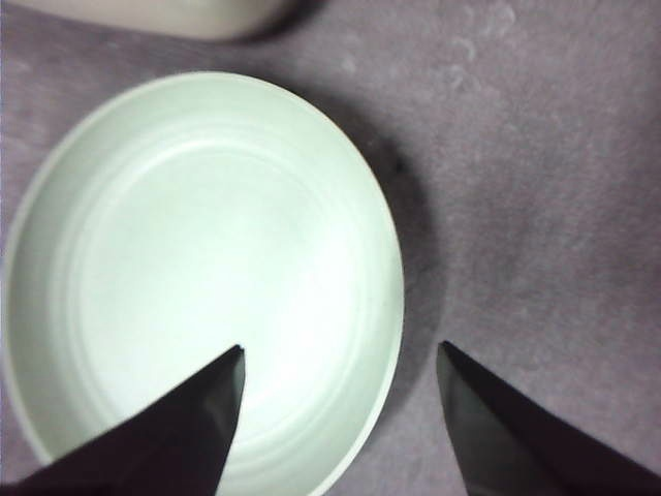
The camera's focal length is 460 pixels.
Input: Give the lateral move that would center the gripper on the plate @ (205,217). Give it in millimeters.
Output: 66mm to the left.
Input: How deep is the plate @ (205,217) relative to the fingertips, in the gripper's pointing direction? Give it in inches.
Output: Roughly 4.5in.
